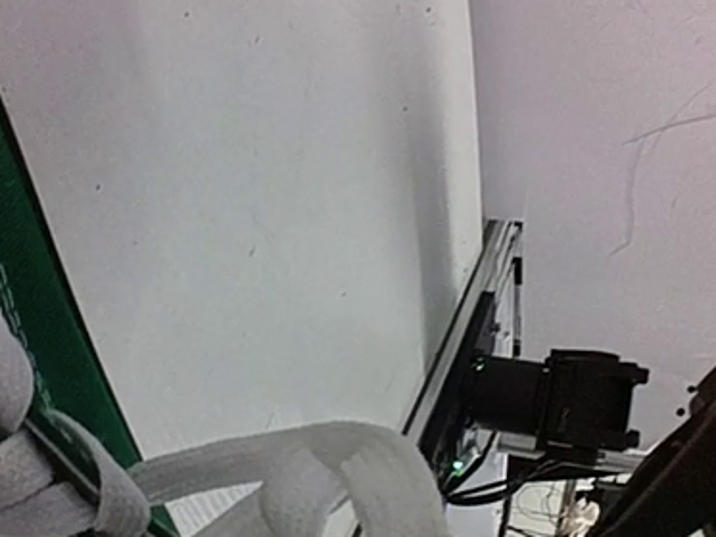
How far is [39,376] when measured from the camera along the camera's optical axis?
104 mm

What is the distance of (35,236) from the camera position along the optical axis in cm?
11.1

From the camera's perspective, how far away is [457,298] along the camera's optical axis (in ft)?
1.802

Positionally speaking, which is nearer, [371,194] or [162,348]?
[162,348]

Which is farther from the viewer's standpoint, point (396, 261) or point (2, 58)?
point (396, 261)

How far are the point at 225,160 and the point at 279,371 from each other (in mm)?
97

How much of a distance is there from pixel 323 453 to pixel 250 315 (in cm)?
15.7

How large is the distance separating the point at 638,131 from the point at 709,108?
7.0 centimetres

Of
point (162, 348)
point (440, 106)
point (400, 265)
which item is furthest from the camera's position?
point (440, 106)

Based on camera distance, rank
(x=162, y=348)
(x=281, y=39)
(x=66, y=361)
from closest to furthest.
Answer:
(x=66, y=361)
(x=162, y=348)
(x=281, y=39)

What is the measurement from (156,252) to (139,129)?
0.122 feet

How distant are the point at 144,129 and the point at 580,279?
56.8 centimetres

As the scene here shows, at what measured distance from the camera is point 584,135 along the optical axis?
56.5 cm

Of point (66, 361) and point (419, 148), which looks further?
point (419, 148)

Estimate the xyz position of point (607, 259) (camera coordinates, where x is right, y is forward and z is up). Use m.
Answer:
(0.254, 0.634, 0.009)

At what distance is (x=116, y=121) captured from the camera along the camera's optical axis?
0.166 m

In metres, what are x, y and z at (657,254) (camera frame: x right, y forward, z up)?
(0.299, 0.608, 0.015)

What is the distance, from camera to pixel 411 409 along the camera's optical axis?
46.3cm

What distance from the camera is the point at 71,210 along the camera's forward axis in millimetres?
155

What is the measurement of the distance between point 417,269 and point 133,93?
0.291m

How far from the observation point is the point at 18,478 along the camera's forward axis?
0.077 m

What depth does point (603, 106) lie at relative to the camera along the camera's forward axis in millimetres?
543

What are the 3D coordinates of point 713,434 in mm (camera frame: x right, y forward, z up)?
(68, 110, -31)
